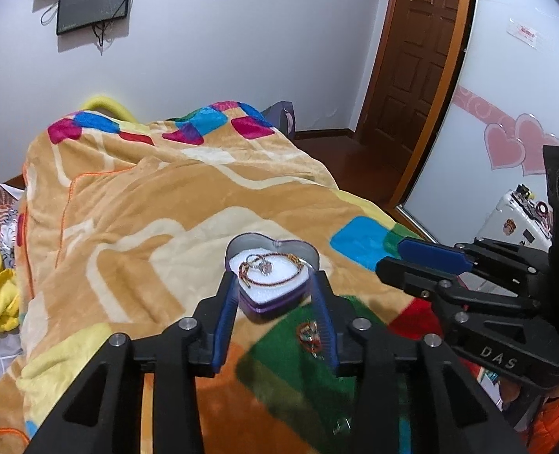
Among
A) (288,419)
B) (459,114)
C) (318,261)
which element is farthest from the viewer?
(459,114)

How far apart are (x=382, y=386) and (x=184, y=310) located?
21.4cm

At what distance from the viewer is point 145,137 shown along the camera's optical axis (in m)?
0.55

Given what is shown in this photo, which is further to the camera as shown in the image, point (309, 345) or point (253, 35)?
point (253, 35)

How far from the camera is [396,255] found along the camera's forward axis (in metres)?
0.30

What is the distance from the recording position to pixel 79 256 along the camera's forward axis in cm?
23.1

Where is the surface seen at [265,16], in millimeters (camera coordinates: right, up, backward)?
(-82, 1277, -1051)

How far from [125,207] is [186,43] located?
4.037 feet

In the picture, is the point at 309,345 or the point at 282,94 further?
the point at 282,94

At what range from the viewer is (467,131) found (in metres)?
0.79

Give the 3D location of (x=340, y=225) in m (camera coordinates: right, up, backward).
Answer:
(0.088, 0.001, -0.340)

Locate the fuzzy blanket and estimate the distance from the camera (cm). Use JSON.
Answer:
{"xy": [149, 216], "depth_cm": 28.6}

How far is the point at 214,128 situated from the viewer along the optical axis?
2.197 feet

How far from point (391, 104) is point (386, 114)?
0.11 metres

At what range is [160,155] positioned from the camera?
18.65 inches

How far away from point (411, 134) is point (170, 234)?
6.246 ft

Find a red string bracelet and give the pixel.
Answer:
(275, 274)

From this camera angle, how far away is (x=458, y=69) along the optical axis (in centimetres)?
68.6

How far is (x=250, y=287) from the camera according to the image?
228 millimetres
